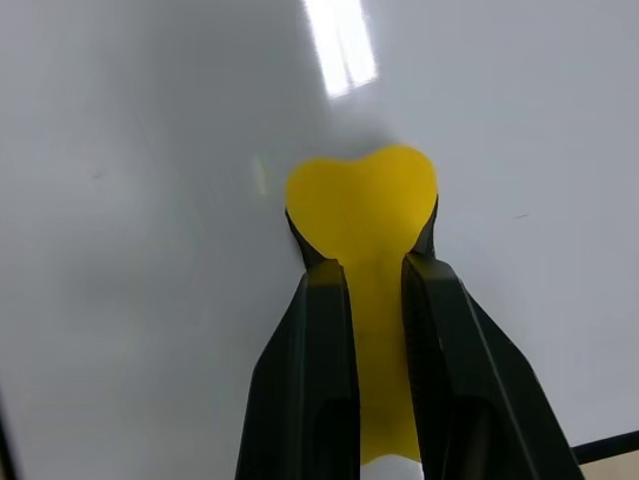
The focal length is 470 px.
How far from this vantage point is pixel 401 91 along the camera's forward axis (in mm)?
119

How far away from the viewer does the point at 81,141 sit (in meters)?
0.118

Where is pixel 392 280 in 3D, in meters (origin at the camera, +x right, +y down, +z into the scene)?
(0.015, 0.009, 0.098)

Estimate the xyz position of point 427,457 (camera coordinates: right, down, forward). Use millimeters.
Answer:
(18, 36, 77)

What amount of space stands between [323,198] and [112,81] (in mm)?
64

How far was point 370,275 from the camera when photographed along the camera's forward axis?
0.098 metres

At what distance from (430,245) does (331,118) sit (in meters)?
0.042

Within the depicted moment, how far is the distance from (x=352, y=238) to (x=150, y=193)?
0.056 meters

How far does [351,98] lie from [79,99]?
0.069 metres

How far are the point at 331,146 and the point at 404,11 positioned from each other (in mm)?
39

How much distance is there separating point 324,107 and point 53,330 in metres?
0.091

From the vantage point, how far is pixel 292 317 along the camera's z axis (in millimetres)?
76

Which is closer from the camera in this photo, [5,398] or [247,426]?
[247,426]

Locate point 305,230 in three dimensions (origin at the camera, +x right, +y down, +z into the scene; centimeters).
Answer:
(-0.3, -0.2, 10.0)

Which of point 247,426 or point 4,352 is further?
point 4,352

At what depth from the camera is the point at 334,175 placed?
0.100 meters

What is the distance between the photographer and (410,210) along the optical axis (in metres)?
0.099

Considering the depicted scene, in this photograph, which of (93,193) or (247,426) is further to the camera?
(93,193)

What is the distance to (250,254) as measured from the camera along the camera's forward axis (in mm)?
120

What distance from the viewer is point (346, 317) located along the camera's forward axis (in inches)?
2.94

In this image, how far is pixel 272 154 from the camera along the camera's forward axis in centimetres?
11.9
